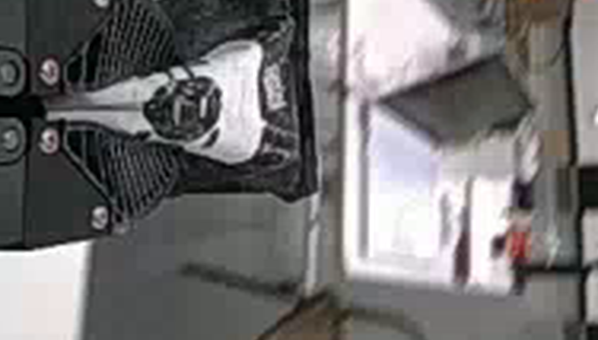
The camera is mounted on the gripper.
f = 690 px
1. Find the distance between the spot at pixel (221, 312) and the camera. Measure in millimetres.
About 1991 mm from the camera.
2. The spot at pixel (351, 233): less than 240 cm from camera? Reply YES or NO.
YES
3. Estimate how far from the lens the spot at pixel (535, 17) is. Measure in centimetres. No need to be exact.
It's about 453 cm away.
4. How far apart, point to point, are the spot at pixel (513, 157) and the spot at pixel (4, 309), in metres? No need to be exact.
About 1.14 m.
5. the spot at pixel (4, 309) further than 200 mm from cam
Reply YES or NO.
YES
